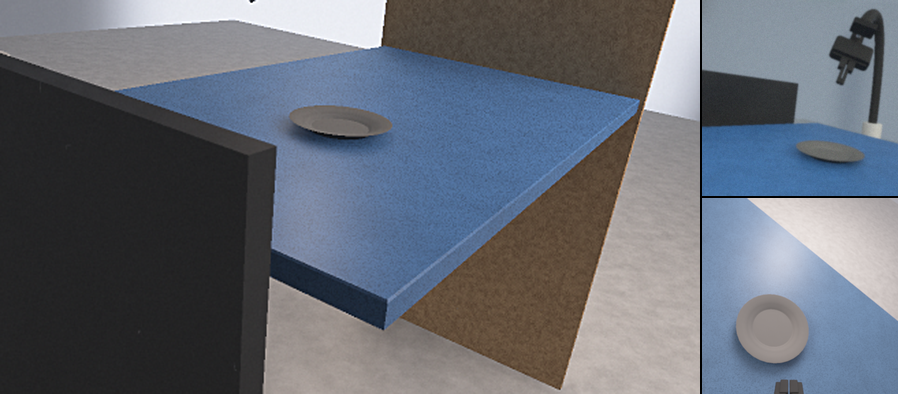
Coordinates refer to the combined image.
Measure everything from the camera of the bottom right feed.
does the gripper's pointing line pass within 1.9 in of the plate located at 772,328 Yes
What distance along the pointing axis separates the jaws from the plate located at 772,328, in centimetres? 20.5 cm
